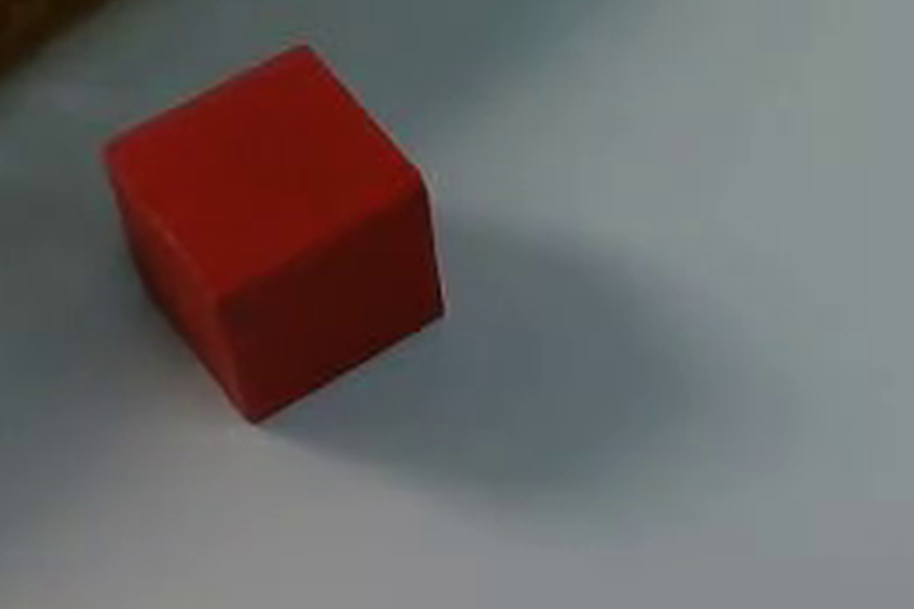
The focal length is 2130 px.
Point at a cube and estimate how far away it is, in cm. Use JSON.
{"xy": [274, 211], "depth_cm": 42.5}
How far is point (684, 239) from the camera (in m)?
0.480
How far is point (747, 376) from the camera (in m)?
0.456
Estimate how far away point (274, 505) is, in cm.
43.7
